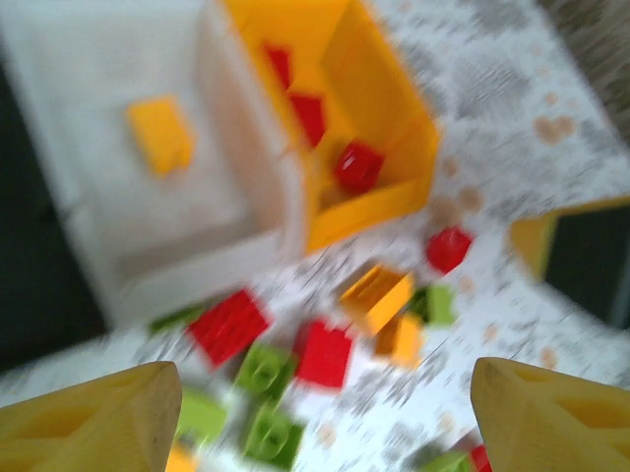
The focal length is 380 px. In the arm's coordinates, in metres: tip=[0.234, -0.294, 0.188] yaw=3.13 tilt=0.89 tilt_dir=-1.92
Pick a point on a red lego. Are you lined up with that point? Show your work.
Red lego: pixel (230, 324)
Where the gripper would land if lowered straight down: (222, 382)
Gap right in the image ~ 0.000 m
Gap up in the image ~ 0.034 m
Image right, in the arm's axes = (cos(yaw), sin(yaw)) = (cos(3.13), sin(3.13)) = (-1.000, 0.012)
Image up, in the arm's axes = (-sin(yaw), cos(yaw)) = (-0.012, -1.000)
Move = gap right * image right + gap up * image up = 0.000 * (-1.000, 0.012) + 0.034 * (-0.012, -1.000) = (0.000, -0.034) m
New position = tip + move = (0.234, -0.294) + (0.000, -0.034) = (0.234, -0.328) m
Distance to move = sqrt(0.000**2 + (-0.034)**2) = 0.034 m
Lined up (within 0.02 m)? 0.034 >= 0.02, so no
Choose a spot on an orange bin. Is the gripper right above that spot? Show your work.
Orange bin: pixel (345, 63)
Where the gripper would land if lowered straight down: (222, 382)
Gap right in the image ~ 0.078 m
Gap up in the image ~ 0.255 m
Image right, in the arm's axes = (cos(yaw), sin(yaw)) = (cos(3.13), sin(3.13)) = (-1.000, 0.012)
Image up, in the arm's axes = (-sin(yaw), cos(yaw)) = (-0.012, -1.000)
Move = gap right * image right + gap up * image up = 0.078 * (-1.000, 0.012) + 0.255 * (-0.012, -1.000) = (-0.081, -0.254) m
New position = tip + move = (0.234, -0.294) + (-0.081, -0.254) = (0.153, -0.548) m
Distance to move = sqrt((-0.081)**2 + (-0.254)**2) = 0.267 m
Lined up (within 0.02 m)? 0.267 >= 0.02, so no
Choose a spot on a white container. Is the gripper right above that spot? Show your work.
White container: pixel (158, 245)
Where the gripper would land if lowered straight down: (222, 382)
Gap right in the image ~ -0.049 m
Gap up in the image ~ 0.087 m
Image right, in the arm's axes = (cos(yaw), sin(yaw)) = (cos(3.13), sin(3.13)) = (-1.000, 0.012)
Image up, in the arm's axes = (-sin(yaw), cos(yaw)) = (-0.012, -1.000)
Move = gap right * image right + gap up * image up = -0.049 * (-1.000, 0.012) + 0.087 * (-0.012, -1.000) = (0.048, -0.088) m
New position = tip + move = (0.234, -0.294) + (0.048, -0.088) = (0.282, -0.382) m
Distance to move = sqrt(0.048**2 + (-0.088)**2) = 0.100 m
Lined up (within 0.02 m)? 0.100 >= 0.02, so no
